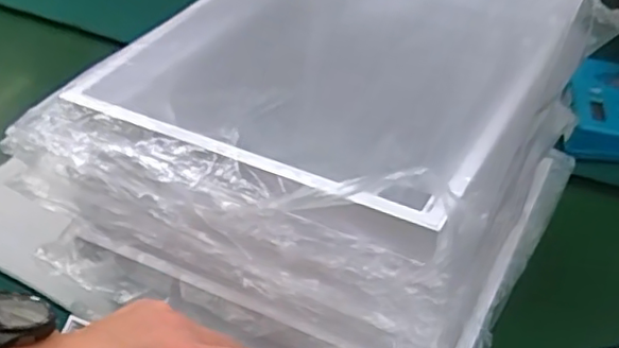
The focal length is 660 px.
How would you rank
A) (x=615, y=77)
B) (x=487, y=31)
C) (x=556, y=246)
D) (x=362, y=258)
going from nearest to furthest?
(x=362, y=258) → (x=487, y=31) → (x=556, y=246) → (x=615, y=77)

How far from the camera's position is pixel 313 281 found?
0.401m

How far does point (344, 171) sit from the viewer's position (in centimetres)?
39.1

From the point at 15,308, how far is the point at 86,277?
9.6 centimetres

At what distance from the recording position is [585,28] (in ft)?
1.790

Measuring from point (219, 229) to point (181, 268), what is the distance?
86mm

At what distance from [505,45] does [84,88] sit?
30.2cm

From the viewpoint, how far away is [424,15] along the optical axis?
0.572 m

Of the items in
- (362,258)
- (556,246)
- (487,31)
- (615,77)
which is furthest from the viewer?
(615,77)

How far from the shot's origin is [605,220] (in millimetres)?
677

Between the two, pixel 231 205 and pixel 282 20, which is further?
pixel 282 20

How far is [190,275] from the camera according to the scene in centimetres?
46.3

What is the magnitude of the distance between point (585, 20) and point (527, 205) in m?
0.147

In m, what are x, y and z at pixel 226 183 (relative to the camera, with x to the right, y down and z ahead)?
(-0.049, 0.006, 0.388)

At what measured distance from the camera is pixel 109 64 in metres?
0.465

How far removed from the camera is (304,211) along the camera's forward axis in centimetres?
37.6

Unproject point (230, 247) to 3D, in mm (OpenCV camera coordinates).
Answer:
(-49, 46, 400)

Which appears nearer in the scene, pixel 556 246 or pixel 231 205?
pixel 231 205

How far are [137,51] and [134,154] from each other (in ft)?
0.357

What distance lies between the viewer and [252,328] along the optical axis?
1.406 feet

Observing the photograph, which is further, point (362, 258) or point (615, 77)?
point (615, 77)

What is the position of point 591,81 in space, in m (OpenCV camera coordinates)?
(0.325, -0.103, 0.812)

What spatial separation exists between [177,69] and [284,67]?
0.265ft
